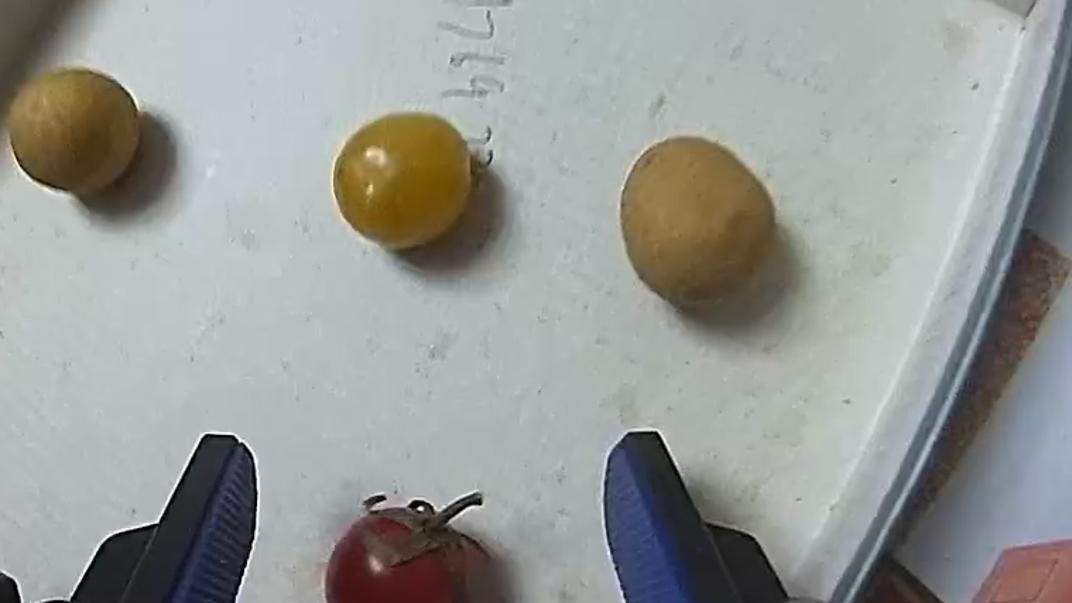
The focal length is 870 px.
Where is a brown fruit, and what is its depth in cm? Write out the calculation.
Pixel: (695, 213)
Endpoints: (634, 164), (749, 278)
Size in the image = sqrt((749 - 634)**2 + (278 - 164)**2) = 162 px
True size ~ 2.4 cm
Distance from the camera = focal length * true size / size in the image = 870 * 2.4 / 162 = 12.9 cm
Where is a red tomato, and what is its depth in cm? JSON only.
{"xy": [396, 583], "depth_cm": 12.4}
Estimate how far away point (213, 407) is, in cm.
15.6
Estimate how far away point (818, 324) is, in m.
0.133
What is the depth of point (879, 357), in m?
0.129
